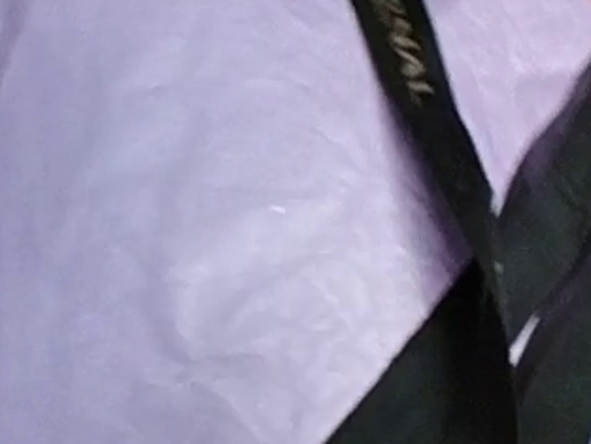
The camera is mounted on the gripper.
Need the farther of the surface at (x=489, y=116) and the lilac paper at (x=142, y=259) from the camera.

surface at (x=489, y=116)

Checking: how far is the surface at (x=529, y=163) from my camera right now (inches)?

6.8

Work out how far the surface at (x=556, y=339) is from the camera's viewpoint. I need it in inches.

6.4

how far the surface at (x=33, y=380) from the surface at (x=272, y=33)
I need it in inches.

4.3

Let me know the depth of the surface at (x=272, y=33). I need it in inches.

6.5

What depth does the camera see the surface at (x=33, y=380) at (inches)?

5.8

